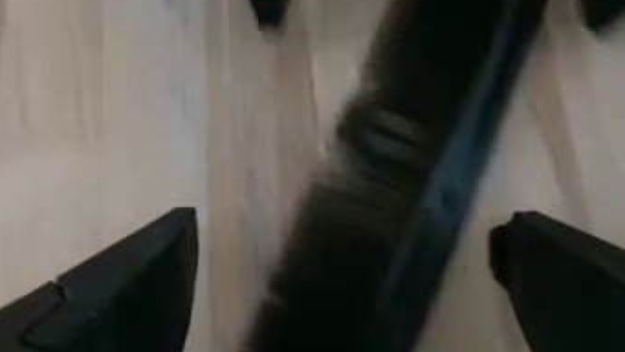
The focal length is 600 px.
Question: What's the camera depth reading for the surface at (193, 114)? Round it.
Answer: Approx. 0.13 m

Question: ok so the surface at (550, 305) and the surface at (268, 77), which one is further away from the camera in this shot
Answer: The surface at (268, 77)

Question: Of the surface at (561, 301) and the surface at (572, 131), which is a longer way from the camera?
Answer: The surface at (572, 131)

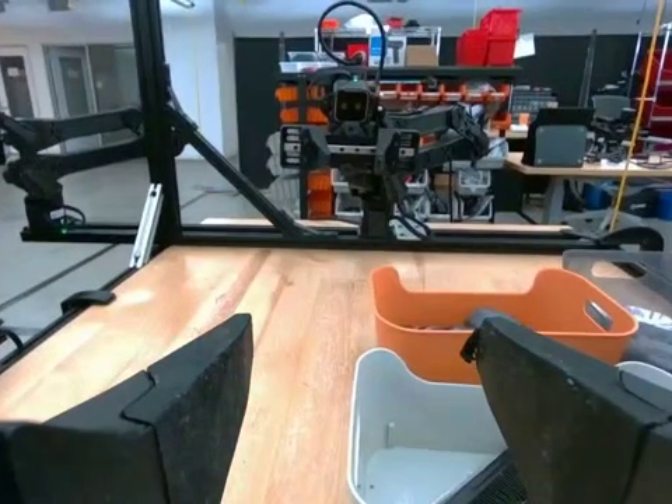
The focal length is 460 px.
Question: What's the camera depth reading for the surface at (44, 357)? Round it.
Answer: Approx. 0.49 m

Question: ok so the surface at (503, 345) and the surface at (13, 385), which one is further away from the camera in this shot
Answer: The surface at (13, 385)

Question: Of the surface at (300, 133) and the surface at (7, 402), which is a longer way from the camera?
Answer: The surface at (300, 133)

